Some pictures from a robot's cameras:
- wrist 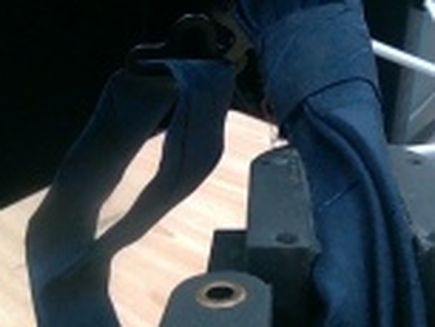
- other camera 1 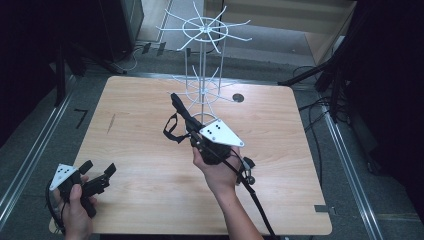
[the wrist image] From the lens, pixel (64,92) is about 119.8cm away.
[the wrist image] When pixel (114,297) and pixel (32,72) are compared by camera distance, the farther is pixel (32,72).
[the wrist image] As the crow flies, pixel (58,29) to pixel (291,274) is 114.5cm.
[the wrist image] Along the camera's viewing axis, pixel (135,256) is 44.4cm out.
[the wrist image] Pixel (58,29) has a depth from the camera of 115.6cm.
